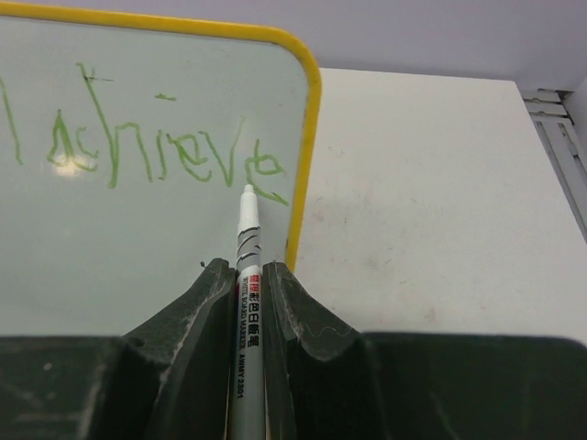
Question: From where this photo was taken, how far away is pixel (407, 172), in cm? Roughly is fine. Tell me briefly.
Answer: Seen from the camera, pixel (407, 172) lies at a depth of 49 cm.

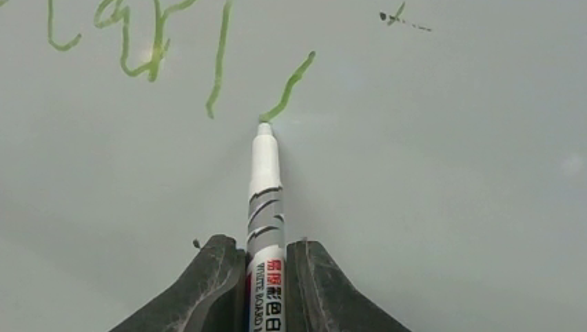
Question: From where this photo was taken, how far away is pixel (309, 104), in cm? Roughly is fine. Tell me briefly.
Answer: Seen from the camera, pixel (309, 104) lies at a depth of 18 cm.

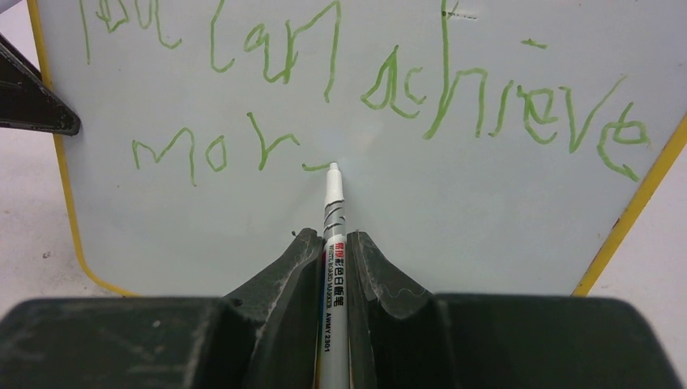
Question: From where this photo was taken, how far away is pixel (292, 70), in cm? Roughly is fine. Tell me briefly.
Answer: Seen from the camera, pixel (292, 70) lies at a depth of 18 cm.

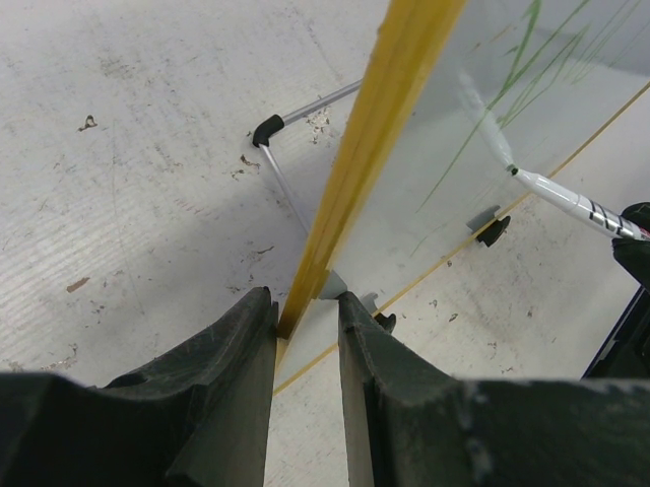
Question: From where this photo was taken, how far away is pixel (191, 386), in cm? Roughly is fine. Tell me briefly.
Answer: Seen from the camera, pixel (191, 386) lies at a depth of 7 cm.

